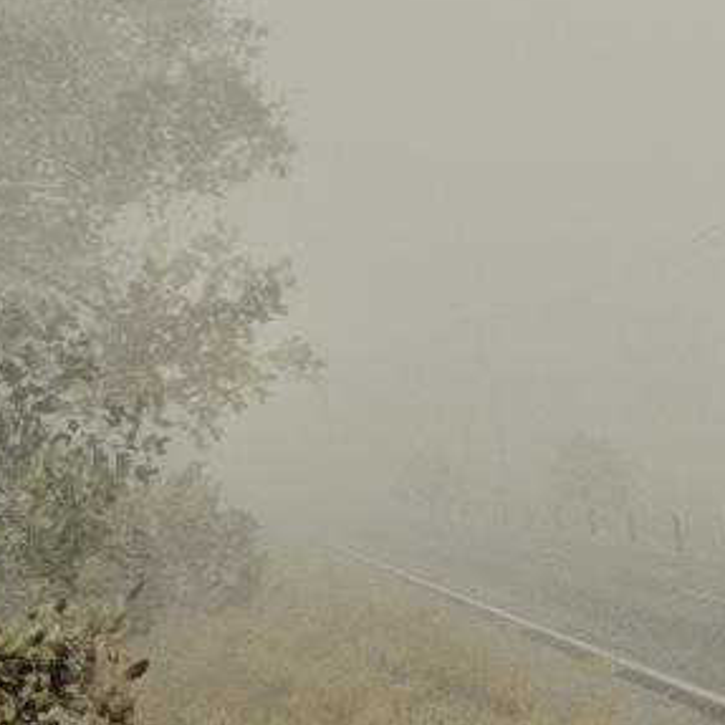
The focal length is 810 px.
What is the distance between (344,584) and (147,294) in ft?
45.1

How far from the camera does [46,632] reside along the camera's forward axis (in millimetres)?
5569

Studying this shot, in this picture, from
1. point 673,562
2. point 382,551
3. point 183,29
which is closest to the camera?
point 183,29

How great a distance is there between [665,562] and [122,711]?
19090mm

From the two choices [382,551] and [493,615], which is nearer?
[493,615]

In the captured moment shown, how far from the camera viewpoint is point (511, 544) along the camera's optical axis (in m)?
27.4

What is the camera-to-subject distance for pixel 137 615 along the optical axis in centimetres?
1769

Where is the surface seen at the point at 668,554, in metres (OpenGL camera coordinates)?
(8.77, -5.33, -22.64)

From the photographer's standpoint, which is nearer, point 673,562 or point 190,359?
point 190,359

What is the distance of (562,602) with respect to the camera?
57.0 ft

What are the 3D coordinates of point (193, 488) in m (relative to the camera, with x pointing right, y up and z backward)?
(-4.01, -2.99, -21.07)

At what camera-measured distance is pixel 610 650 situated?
13.5m

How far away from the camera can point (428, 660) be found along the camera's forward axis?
13.6 metres

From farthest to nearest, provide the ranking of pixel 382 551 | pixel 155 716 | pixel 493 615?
pixel 382 551, pixel 493 615, pixel 155 716

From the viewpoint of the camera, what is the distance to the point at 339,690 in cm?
1233

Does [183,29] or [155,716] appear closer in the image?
[155,716]

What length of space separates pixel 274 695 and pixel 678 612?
7508mm

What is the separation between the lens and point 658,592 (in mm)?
17077
